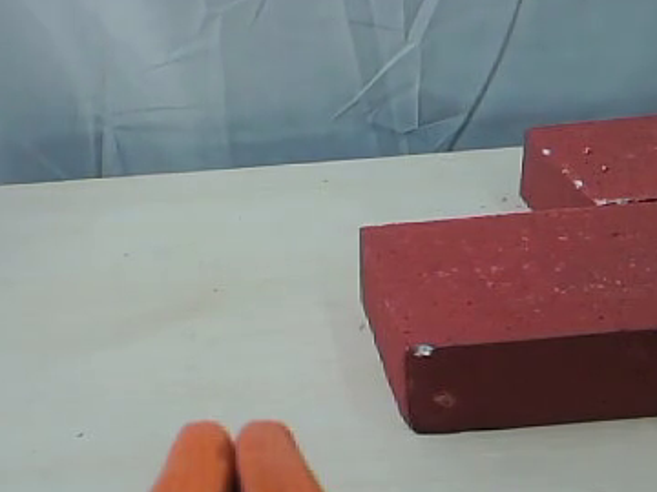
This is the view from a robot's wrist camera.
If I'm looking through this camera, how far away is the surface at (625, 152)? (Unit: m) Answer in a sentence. In camera coordinates, the surface at (625, 152) has a depth of 0.577 metres.
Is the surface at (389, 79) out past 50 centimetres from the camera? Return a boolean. true
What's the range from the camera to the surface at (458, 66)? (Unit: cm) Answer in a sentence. Seen from the camera, the surface at (458, 66) lies at a depth of 71.5 centimetres.
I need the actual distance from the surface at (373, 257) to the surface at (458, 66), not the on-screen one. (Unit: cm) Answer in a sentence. The vector from the surface at (373, 257) to the surface at (458, 66) has a length of 29.3 centimetres.
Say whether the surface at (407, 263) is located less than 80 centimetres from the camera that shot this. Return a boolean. true
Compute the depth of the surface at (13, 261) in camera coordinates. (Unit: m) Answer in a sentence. The surface at (13, 261) sits 0.574 metres from the camera.
